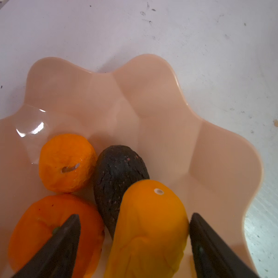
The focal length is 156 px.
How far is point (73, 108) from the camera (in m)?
0.164
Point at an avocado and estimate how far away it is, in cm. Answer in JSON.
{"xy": [117, 173], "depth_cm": 12.3}
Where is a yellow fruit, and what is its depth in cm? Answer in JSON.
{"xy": [148, 240], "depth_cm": 8.3}
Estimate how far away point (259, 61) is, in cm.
18.3
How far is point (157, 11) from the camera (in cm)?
20.9
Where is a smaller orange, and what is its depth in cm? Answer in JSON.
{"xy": [66, 163], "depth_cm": 13.7}
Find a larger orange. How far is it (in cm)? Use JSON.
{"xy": [38, 228], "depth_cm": 11.0}
